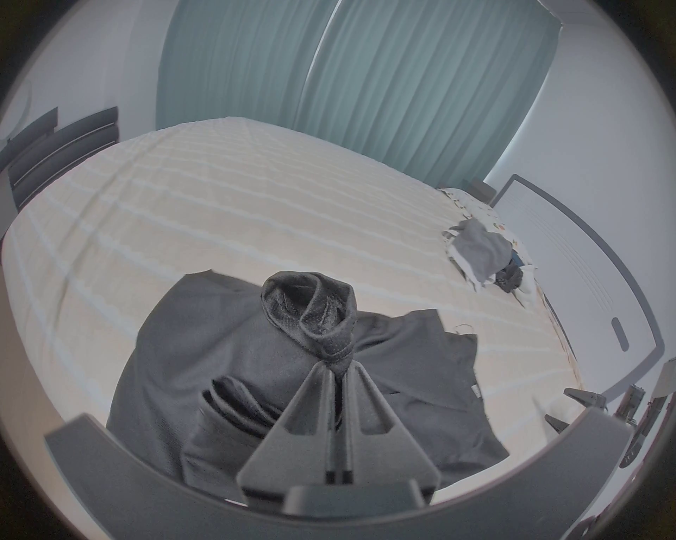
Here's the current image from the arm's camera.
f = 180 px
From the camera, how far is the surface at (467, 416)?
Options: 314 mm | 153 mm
153 mm

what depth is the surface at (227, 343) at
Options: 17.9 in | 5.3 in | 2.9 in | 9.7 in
5.3 in

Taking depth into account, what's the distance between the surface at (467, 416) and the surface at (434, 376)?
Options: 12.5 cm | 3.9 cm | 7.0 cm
7.0 cm

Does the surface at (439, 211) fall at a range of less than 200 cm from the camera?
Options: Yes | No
Yes

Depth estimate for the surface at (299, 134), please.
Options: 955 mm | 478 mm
955 mm

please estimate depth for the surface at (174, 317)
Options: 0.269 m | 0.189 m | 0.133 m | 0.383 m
0.133 m

